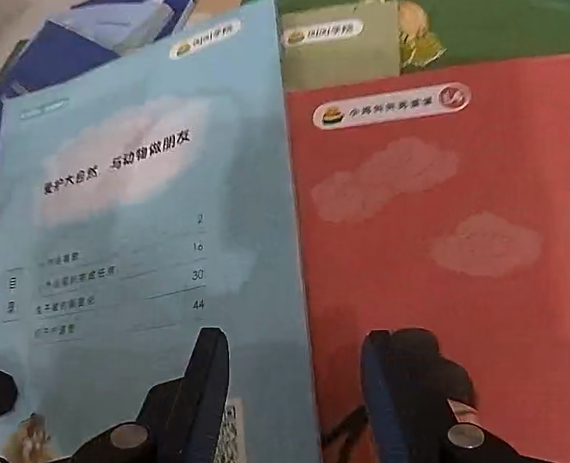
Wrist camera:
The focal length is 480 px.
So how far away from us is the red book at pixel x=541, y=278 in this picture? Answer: 130 mm
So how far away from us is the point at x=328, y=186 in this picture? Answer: 168 mm
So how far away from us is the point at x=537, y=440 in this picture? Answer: 113 mm
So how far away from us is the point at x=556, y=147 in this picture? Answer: 142 mm
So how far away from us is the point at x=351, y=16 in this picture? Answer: 203 mm
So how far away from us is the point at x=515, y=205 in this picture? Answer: 141 mm
